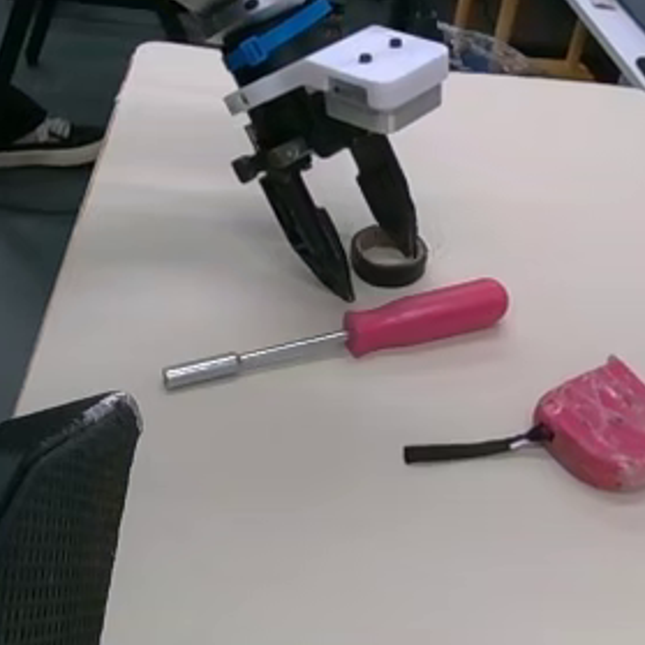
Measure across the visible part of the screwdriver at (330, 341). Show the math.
Physical span ≈ 16.8 cm
Opposite edges: (164, 383), (507, 297)
Span in pixels = √((507 − 164)² + (383 − 297)²) = 354 px
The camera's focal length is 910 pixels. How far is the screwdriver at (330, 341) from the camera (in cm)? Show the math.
Depth = focal length × physical span ÷ span in pixels = 910 × 16.8 ÷ 354 = 43.2 cm
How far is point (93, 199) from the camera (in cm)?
49.2
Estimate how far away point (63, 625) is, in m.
0.079
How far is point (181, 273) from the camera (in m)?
0.456
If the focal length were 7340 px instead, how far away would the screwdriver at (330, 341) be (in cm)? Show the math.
Depth = focal length × physical span ÷ span in pixels = 7340 × 16.8 ÷ 354 = 348.3 cm
